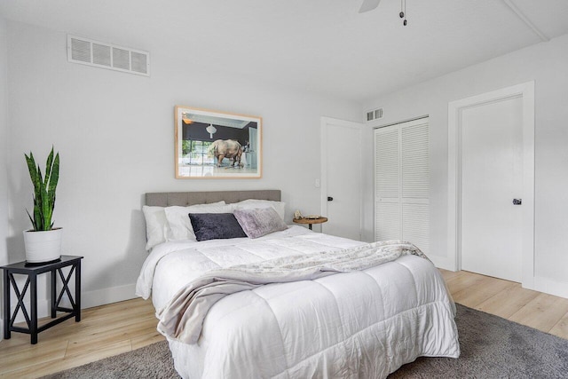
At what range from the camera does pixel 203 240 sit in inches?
101

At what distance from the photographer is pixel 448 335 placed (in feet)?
5.76

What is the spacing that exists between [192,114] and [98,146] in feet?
3.27

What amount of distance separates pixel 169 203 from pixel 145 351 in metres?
1.45

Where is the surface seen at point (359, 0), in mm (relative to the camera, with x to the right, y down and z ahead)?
(590, -1470, 2133)

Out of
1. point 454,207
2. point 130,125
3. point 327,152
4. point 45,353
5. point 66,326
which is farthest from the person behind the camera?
point 327,152

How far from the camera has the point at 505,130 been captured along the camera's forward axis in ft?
10.5

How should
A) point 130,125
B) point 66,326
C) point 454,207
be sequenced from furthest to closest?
point 454,207, point 130,125, point 66,326

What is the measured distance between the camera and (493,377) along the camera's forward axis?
1.61 m

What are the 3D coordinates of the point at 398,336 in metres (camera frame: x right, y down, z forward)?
(0.66, 0.85, 1.58)

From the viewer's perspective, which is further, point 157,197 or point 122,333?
point 157,197

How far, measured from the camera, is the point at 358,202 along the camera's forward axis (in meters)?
4.71

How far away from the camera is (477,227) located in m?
3.47

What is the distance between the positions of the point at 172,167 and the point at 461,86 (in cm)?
367

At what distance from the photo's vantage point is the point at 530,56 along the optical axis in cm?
293

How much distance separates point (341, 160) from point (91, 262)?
3551 millimetres

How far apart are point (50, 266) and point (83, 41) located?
6.73 feet

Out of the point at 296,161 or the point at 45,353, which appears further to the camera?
the point at 296,161

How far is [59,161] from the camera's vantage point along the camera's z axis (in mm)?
2361

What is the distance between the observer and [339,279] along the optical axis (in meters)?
1.55

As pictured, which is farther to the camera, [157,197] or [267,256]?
[157,197]

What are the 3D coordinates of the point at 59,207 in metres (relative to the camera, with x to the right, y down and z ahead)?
(-2.06, 0.16, 2.51)

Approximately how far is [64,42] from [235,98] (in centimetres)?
172
